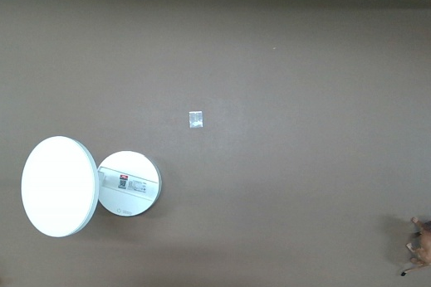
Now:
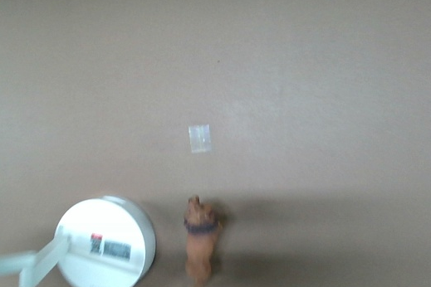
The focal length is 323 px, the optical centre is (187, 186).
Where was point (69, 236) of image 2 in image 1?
[104, 176]
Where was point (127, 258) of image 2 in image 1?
[144, 191]
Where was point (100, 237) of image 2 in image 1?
[126, 177]
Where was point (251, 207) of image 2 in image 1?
[224, 164]
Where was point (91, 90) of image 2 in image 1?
[126, 82]
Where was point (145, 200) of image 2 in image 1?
[157, 156]
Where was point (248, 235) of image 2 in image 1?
[221, 181]
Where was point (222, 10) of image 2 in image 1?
[215, 45]
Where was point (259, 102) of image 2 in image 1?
[233, 101]
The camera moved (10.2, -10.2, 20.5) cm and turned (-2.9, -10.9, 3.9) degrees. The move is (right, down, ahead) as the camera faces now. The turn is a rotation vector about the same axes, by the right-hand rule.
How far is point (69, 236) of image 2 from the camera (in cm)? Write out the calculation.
Match in image 1: (104, 176)
Lens distortion: small
Without the rotation = (104, 176) rotated by (2.9, 10.9, -3.9) degrees = (166, 164)
Disparity in x = 166 - 69 = 97 px
Pixels from centre = 166 - 187 = -21 px
Depth = (focal length × move right - pixels from centre × move ahead) / disparity = (323 × 10.2 - (-21) × 20.5) / 97 = (3294.6 - (-430.5)) / 97 = 3725.1 / 97 = 38.4 cm
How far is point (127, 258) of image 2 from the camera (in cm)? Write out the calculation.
Match in image 1: (144, 191)
Lens distortion: small
Without the rotation = (144, 191) rotated by (2.9, 10.9, -3.9) degrees = (206, 175)
Disparity in y = 175 - 258 = -83 px
Pixels from centre = 175 - 186 = -11 px
Depth = (focal length × move down - pixels from centre × move ahead) / disparity = (323 × (-10.2) - (-11) × 20.5) / (-83) = (-3294.6 - (-225.5)) / (-83) = -3069.1 / (-83) = 37.0 cm
